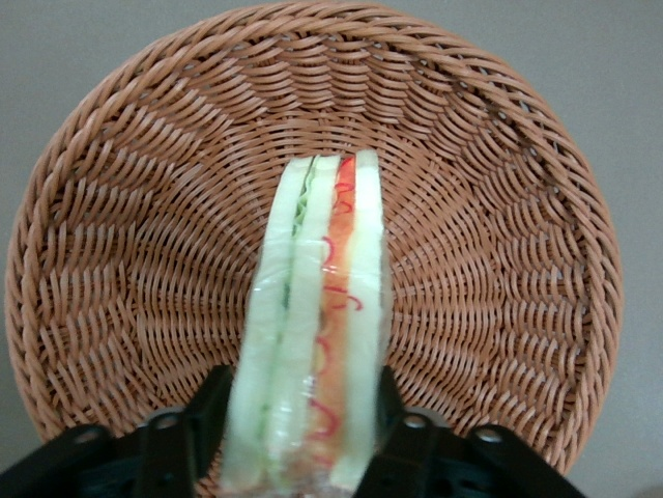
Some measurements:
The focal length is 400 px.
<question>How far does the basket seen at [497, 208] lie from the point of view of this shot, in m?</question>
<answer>Approximately 0.220 meters</answer>
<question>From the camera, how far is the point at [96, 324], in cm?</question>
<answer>Approximately 22.0 centimeters</answer>
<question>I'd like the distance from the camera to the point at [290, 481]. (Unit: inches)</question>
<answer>Approximately 4.8 inches</answer>
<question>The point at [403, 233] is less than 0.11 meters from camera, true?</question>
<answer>Nope</answer>
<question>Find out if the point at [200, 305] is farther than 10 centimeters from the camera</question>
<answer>Yep</answer>
